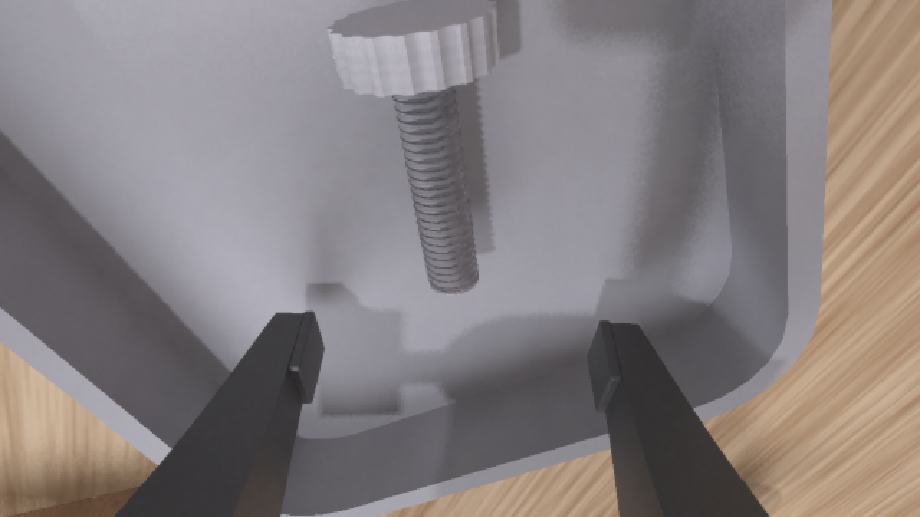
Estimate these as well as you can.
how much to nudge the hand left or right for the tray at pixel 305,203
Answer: In the left-right direction, the tray is displaced from the claw by 3.6 centimeters to the left.
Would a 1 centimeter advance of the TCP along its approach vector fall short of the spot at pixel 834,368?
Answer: Yes
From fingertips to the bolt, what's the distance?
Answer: The gap from the gripper tips to the bolt is around 5.7 centimeters.
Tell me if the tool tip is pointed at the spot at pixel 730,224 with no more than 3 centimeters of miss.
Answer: No
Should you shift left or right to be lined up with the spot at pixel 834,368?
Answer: From the hand's current position, the spot at pixel 834,368 is to the right.
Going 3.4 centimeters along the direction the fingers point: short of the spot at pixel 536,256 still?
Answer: No
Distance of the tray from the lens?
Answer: Measured from the camera, the tray is 12.4 centimeters away.
